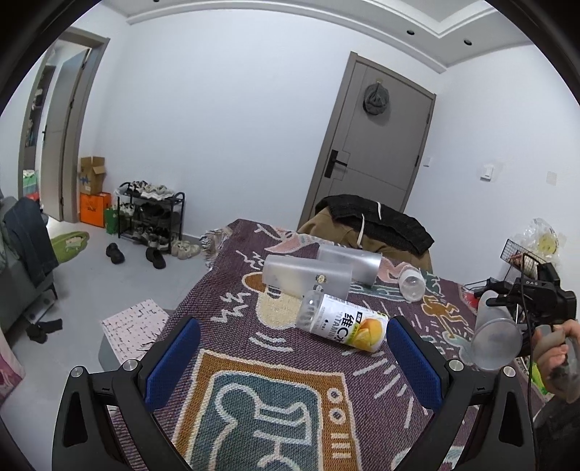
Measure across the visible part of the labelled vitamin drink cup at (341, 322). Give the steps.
Physical span ~ 5.8 cm
Endpoints: (335, 341), (349, 302)
Apparent span = sqrt((349 - 335)**2 + (341 - 302)**2) = 41 px
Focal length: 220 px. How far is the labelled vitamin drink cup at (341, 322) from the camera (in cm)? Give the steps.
Depth = focal length * physical span / apparent span = 220 * 5.8 / 41 = 31.1 cm
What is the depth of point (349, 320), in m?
0.289
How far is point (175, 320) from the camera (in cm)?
22.9
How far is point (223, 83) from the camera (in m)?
1.376
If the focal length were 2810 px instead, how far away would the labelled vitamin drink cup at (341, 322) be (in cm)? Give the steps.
Depth = focal length * physical span / apparent span = 2810 * 5.8 / 41 = 397.5 cm
